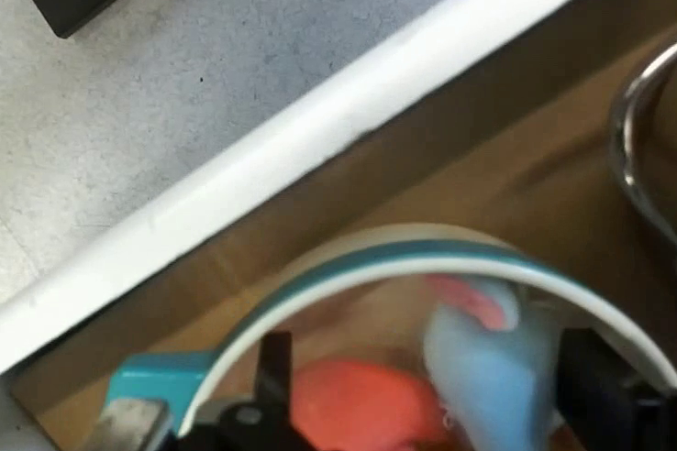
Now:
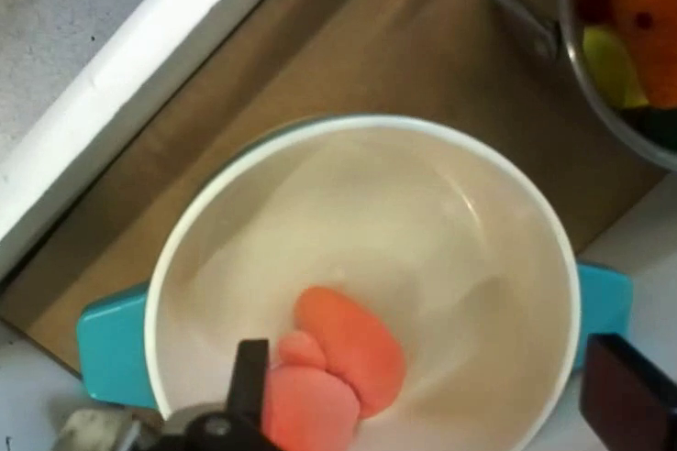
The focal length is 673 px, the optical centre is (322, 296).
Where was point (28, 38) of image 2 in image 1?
[141, 67]
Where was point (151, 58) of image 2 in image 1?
[230, 210]
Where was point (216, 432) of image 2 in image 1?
on the gripper
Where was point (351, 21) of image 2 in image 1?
[465, 173]
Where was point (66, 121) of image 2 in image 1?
[118, 257]
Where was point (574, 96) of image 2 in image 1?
out of view
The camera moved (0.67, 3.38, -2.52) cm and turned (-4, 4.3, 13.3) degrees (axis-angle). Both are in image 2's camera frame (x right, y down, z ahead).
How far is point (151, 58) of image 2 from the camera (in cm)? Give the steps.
Match in image 1: (230, 210)
Lens distortion: small
With the camera's turn undone = (230, 210) rotated by (4, -4.3, -13.3) degrees = (154, 191)
Disparity in y = 191 - 58 = 133 px
Pixels from centre = 191 - 296 = -105 px
Depth = (focal length * move down - pixels from centre * move ahead) / disparity = (673 * 3.38 - (-105) * (-2.52)) / 133 = (2274.74 - 264.6) / 133 = 2010.14 / 133 = 15.1 cm
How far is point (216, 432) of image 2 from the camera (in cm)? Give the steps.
Match in image 1: it moves with the camera, so can't triangulate
Depth by eye: about 11.0 cm
